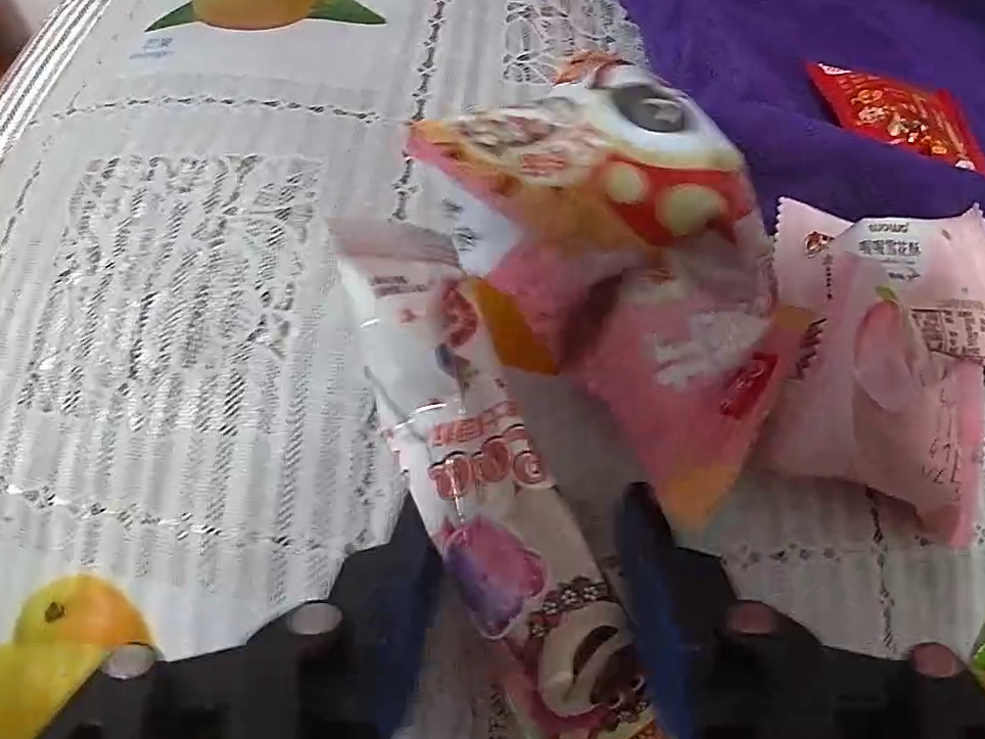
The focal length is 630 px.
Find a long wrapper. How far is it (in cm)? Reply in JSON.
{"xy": [543, 605], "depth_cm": 9.7}
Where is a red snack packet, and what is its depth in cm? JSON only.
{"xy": [878, 107], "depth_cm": 18.1}
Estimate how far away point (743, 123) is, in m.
0.14
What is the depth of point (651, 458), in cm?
10.7
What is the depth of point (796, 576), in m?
0.13
